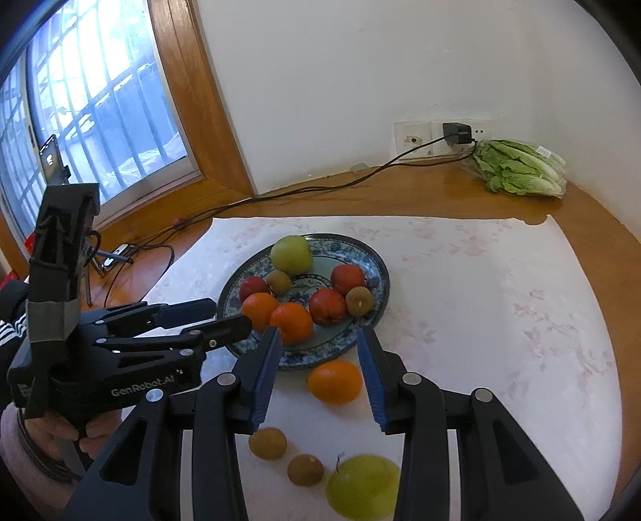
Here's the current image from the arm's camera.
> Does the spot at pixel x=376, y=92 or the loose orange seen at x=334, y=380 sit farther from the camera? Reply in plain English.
Of the spot at pixel x=376, y=92 and the loose orange seen at x=334, y=380, the one farther from the camera is the spot at pixel x=376, y=92.
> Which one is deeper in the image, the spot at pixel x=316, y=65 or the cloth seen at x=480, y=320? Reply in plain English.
Between the spot at pixel x=316, y=65 and the cloth seen at x=480, y=320, the one that lies farther from the camera is the spot at pixel x=316, y=65.
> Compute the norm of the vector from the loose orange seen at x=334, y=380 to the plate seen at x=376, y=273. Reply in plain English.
distance from the loose orange seen at x=334, y=380 to the plate seen at x=376, y=273 is roughly 11.8 cm
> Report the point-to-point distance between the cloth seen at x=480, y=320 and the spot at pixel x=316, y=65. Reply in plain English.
As the crow flies, the cloth seen at x=480, y=320 to the spot at pixel x=316, y=65 is 50.4 cm.
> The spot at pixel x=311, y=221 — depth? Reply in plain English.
In camera coordinates, the spot at pixel x=311, y=221 has a depth of 37.7 cm.
